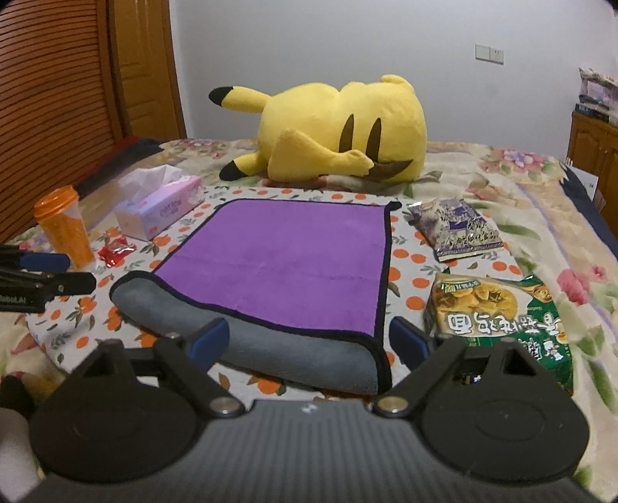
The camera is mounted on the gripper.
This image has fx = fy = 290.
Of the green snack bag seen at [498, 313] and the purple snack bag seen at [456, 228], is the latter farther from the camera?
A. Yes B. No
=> A
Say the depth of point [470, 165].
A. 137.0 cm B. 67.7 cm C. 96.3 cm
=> B
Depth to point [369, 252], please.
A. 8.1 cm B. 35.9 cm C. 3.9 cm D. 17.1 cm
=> B
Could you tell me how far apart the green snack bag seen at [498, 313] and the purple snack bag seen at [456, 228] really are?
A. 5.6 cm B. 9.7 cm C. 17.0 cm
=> C
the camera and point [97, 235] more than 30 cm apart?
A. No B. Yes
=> B
